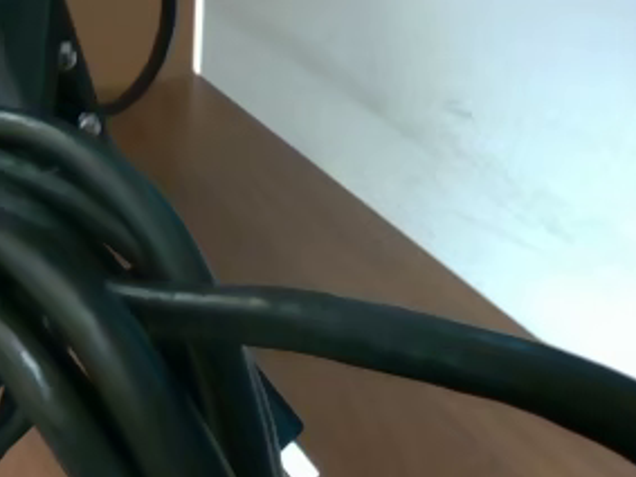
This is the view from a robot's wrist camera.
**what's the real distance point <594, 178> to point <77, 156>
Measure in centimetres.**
Around 62.3 centimetres.

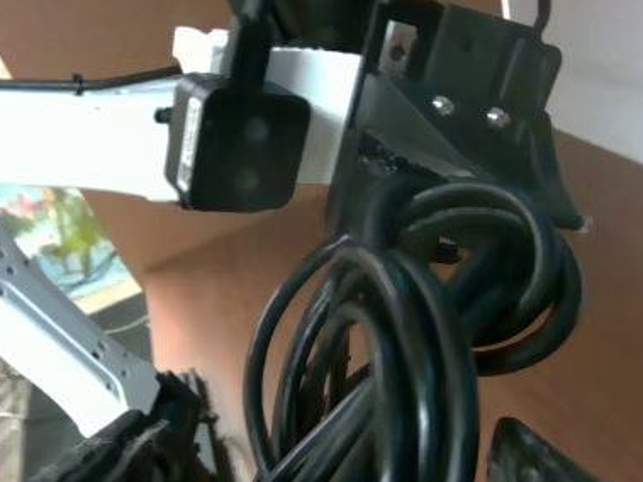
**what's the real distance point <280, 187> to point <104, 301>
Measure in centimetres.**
Around 272.4 centimetres.

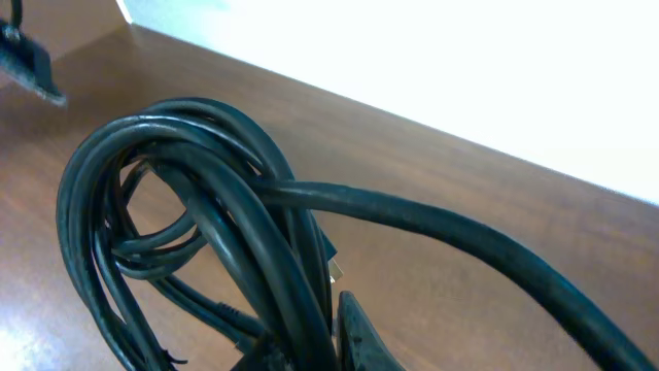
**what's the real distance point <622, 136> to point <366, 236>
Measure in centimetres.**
Around 39.8 centimetres.

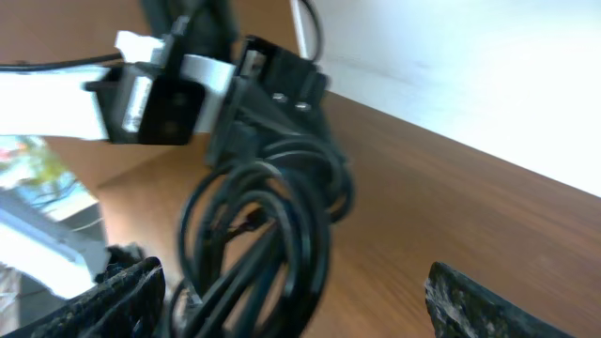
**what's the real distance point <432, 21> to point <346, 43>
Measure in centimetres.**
Around 30.1 centimetres.

